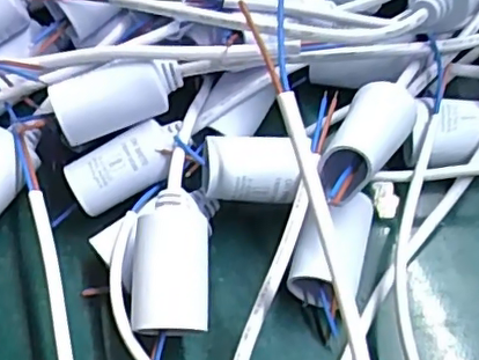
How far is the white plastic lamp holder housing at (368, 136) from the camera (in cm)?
25.2
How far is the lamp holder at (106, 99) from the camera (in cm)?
26.9
